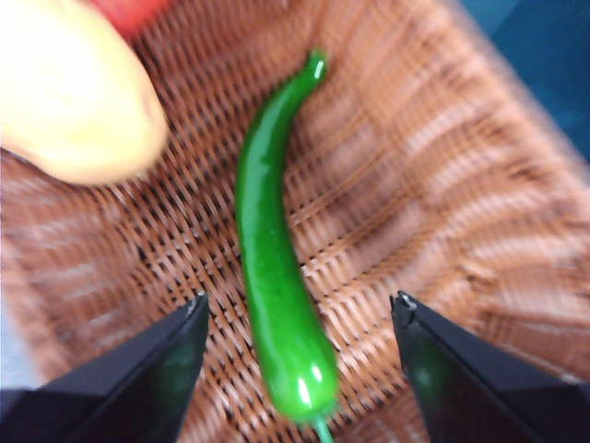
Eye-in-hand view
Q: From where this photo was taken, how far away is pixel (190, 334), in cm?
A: Somewhere near 10.9 centimetres.
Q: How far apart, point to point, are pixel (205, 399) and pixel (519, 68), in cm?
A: About 22.8 centimetres apart.
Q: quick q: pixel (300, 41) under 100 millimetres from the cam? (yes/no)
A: No
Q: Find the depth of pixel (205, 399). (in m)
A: 0.195 metres, roughly.
